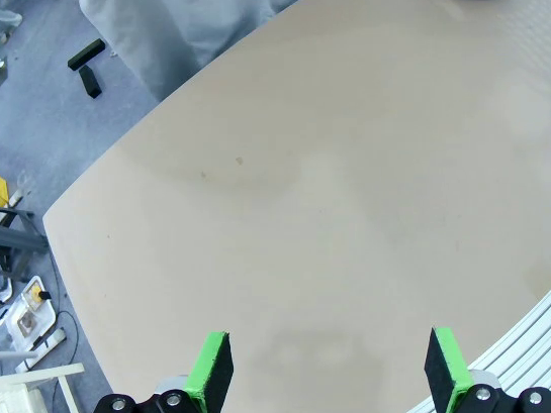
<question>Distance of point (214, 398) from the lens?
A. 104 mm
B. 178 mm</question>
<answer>A</answer>
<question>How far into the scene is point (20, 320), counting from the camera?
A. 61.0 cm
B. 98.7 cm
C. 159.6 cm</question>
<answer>C</answer>
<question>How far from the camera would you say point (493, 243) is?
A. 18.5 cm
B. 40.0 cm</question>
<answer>B</answer>
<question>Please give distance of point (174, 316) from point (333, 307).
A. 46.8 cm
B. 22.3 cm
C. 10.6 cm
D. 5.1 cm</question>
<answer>B</answer>
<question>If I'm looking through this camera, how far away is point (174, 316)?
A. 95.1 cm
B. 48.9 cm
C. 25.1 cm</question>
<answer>B</answer>
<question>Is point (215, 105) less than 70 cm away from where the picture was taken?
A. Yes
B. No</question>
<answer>A</answer>
